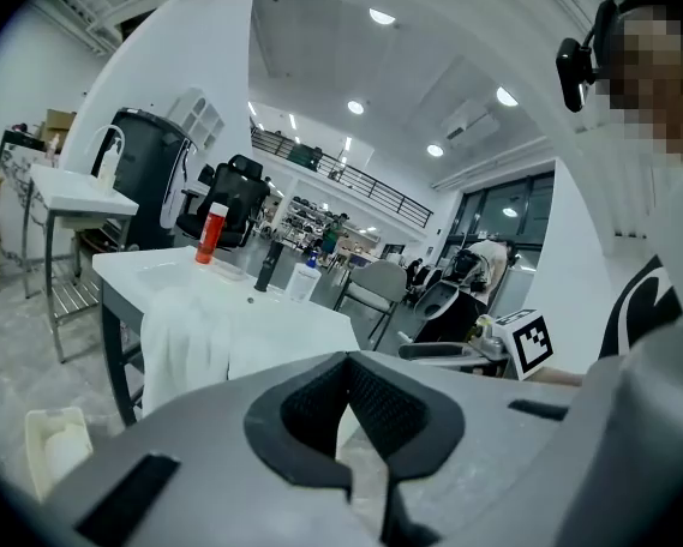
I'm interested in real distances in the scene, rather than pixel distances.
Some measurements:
The straight-line distance between the spot at pixel [443, 226] and the spot at pixel [251, 149] is 6.20 m.
In camera coordinates, the spot at pixel [217, 127] has a depth of 2.19 m.
Between the spot at pixel [495, 300] and the spot at pixel [251, 149], the object deeper in the scene is the spot at pixel [251, 149].
Weighing the spot at pixel [367, 239] against the spot at pixel [324, 239] for camera distance, the nearer is the spot at pixel [324, 239].
From the viewpoint of this photo, the spot at pixel [201, 253] is 0.54 m away.
